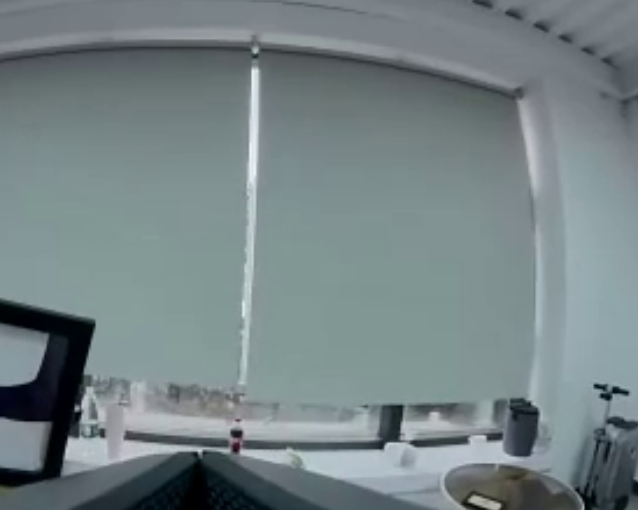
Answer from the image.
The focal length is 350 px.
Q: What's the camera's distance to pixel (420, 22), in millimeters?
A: About 1884 millimeters
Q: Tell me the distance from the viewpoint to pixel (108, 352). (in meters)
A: About 1.403 meters
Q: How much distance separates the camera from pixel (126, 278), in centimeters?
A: About 147.4 centimeters
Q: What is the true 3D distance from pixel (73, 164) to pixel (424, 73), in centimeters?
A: About 206.5 centimeters
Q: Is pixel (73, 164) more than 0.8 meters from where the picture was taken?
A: Yes
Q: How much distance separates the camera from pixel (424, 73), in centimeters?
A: About 211.5 centimeters
